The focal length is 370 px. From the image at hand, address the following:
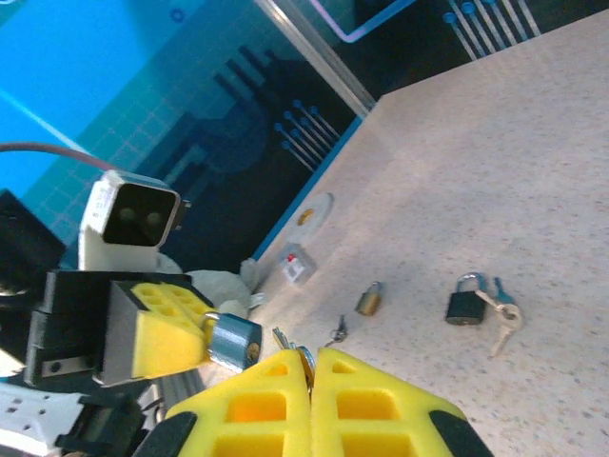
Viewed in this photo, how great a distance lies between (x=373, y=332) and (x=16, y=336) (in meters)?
0.318

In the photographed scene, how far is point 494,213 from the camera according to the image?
1.248 ft

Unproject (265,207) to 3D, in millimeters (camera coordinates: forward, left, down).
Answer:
(856, 91, -58)

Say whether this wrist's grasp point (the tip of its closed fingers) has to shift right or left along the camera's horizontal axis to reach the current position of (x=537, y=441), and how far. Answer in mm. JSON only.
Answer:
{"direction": "right", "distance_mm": 144}

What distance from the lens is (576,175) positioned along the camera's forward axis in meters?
0.337

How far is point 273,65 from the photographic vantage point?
83.2 cm

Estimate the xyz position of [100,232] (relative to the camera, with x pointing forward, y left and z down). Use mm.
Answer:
(221, 123, 0)

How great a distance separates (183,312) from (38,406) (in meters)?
0.356

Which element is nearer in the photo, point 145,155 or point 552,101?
point 552,101

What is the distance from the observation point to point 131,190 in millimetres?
222

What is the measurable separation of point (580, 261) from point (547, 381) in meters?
0.098

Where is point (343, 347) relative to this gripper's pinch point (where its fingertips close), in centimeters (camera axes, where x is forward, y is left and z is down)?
(32.5, -4.1, 9.4)

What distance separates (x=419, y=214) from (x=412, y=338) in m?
0.176

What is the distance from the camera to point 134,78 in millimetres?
714

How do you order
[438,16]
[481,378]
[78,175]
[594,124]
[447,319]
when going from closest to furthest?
[481,378] < [447,319] < [594,124] < [438,16] < [78,175]

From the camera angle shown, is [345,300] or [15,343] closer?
[15,343]

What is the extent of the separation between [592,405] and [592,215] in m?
0.154

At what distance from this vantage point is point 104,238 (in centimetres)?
22.3

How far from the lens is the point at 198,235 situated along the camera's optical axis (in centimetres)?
79.5

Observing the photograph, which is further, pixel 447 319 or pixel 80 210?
pixel 80 210

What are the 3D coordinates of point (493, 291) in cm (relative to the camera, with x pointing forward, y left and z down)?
(32.3, -16.3, 5.2)

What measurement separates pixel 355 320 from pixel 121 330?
285 millimetres

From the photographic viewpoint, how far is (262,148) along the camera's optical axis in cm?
83.9

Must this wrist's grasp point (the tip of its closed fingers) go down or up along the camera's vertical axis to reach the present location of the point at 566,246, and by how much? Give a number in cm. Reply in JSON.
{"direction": "up", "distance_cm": 2.3}

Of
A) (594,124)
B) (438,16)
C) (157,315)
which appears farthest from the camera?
(438,16)

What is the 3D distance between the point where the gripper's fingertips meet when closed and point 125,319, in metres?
0.146

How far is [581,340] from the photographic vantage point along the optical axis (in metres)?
0.249
